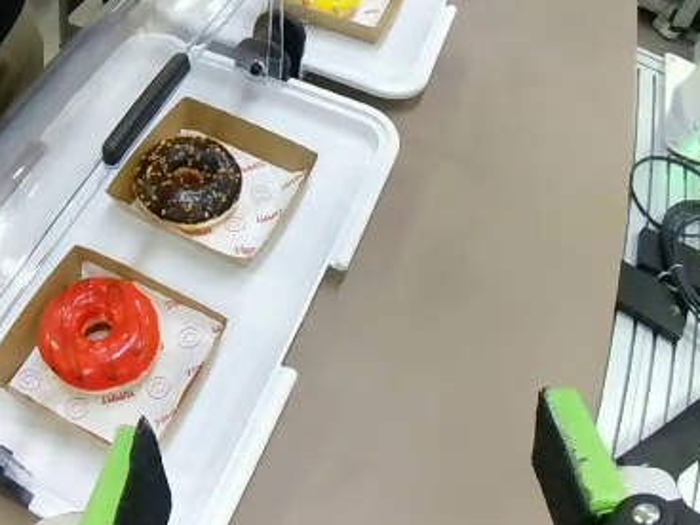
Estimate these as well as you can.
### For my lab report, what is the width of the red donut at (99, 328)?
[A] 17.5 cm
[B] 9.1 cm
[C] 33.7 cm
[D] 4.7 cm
[B]

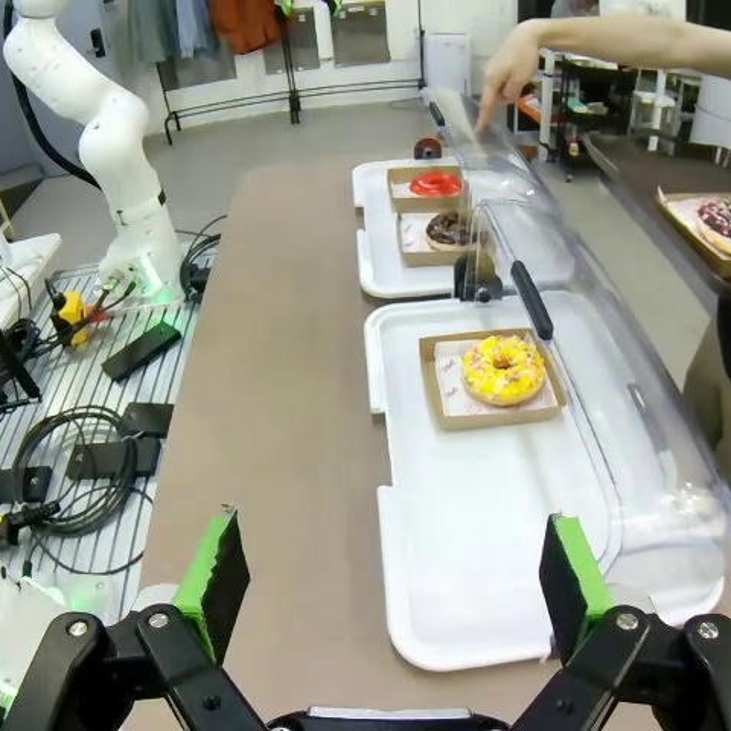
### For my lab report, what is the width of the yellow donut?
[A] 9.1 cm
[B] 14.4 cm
[A]

